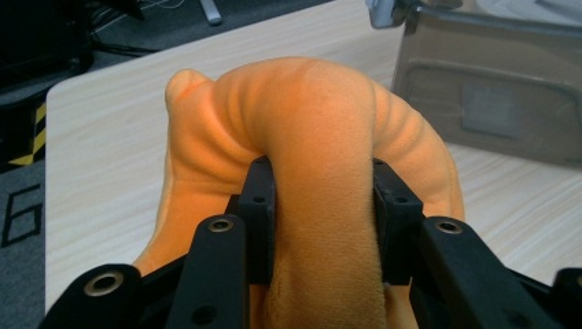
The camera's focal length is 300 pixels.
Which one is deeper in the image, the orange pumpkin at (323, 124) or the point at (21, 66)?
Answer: point at (21, 66)
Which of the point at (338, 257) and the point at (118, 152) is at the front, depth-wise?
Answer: point at (338, 257)
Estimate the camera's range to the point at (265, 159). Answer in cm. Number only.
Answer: 10
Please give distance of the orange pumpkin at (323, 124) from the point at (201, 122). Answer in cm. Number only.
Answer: 6
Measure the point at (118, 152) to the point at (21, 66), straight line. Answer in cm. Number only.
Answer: 150
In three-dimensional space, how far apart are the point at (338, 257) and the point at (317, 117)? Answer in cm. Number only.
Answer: 4
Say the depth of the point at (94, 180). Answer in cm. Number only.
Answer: 28
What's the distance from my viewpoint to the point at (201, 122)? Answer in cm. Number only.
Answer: 12
